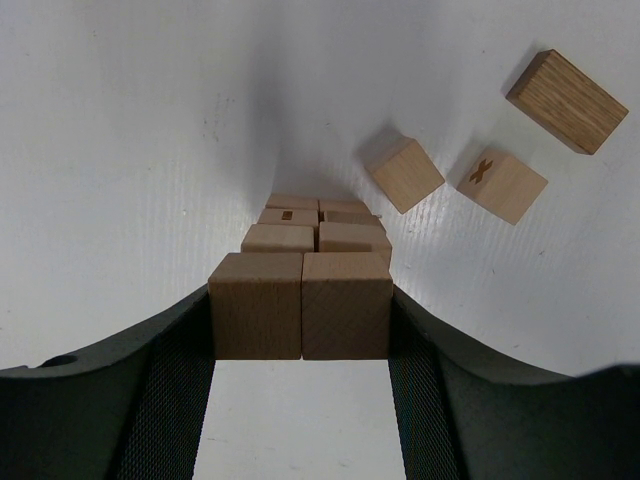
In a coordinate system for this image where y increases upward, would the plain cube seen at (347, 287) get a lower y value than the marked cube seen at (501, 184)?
yes
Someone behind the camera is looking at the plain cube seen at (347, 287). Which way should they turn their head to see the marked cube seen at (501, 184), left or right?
right
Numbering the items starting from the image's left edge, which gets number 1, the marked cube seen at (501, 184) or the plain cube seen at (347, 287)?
the plain cube
